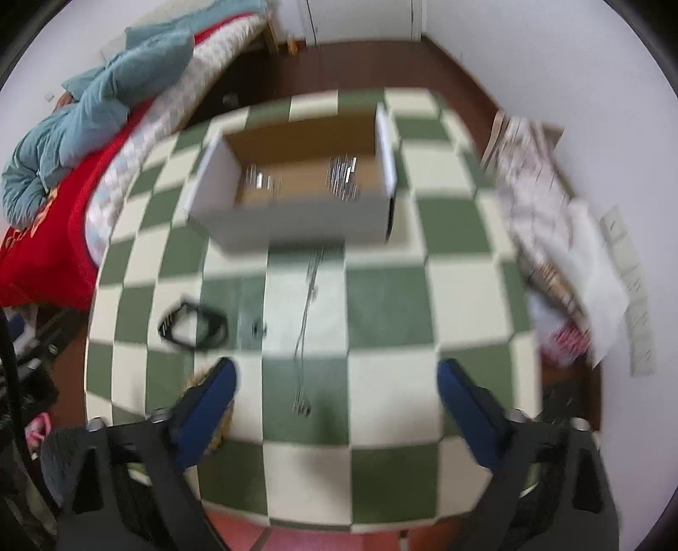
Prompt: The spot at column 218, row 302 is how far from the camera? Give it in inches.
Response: 9.6 inches

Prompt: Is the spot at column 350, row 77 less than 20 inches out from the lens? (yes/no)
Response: no

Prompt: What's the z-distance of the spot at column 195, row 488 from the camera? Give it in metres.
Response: 0.178 metres

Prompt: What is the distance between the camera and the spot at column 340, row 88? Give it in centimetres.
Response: 106.9 centimetres

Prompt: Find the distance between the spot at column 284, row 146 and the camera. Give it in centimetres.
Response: 26.3 centimetres

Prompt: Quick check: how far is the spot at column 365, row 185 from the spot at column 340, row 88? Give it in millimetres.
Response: 1227 millimetres

